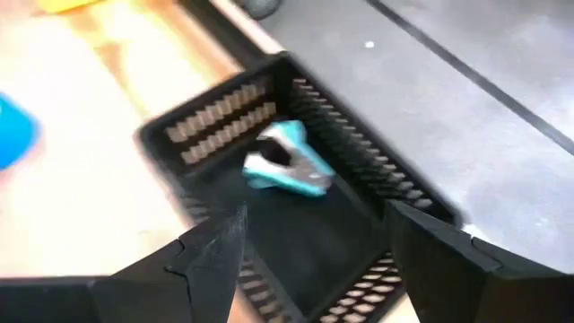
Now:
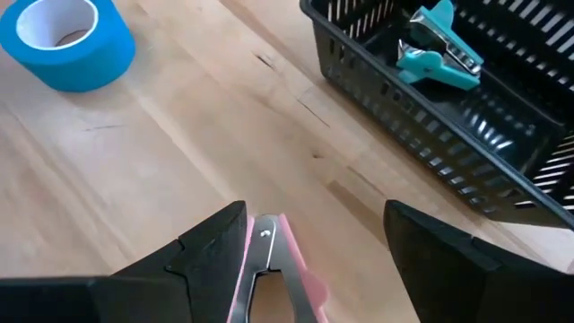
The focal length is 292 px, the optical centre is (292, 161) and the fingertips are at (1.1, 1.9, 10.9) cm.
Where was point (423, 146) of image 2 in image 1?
[257, 258]
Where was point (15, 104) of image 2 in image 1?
out of view
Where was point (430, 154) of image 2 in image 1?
[256, 273]
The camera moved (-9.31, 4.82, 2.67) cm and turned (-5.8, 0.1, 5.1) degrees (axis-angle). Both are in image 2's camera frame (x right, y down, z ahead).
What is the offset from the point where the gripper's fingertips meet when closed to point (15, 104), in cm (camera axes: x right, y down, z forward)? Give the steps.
In image 1: out of view, so can't triangulate
Depth ≈ 16.7 cm
Right of the camera ≈ -16.1 cm
Down from the camera ≈ -3.3 cm
From the fingertips = (right, down, depth) − fingertips = (-16.1, -3.3, 16.7) − (1.1, 1.9, 10.9) = (-17.2, -5.2, 5.8) cm
Between the fingers? no
